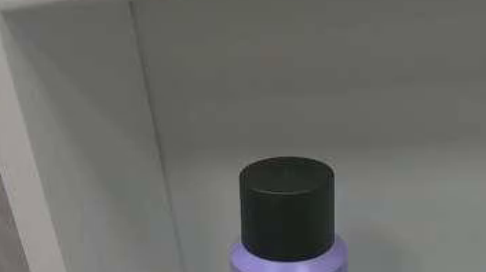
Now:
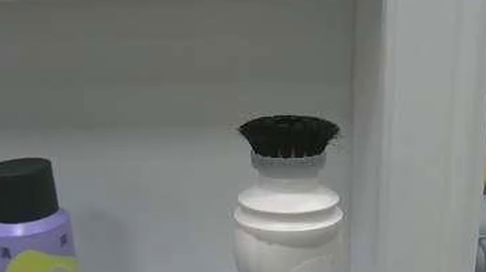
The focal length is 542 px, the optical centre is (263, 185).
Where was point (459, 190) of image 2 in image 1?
out of view
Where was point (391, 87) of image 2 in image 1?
out of view
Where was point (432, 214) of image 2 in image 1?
out of view
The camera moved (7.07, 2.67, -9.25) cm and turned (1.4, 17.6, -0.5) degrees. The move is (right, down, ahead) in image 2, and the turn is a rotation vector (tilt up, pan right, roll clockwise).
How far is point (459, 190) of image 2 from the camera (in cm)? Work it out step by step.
In image 1: out of view, so can't triangulate
Depth: about 23.9 cm
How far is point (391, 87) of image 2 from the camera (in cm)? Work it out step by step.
In image 1: out of view, so can't triangulate
Depth: about 22.8 cm
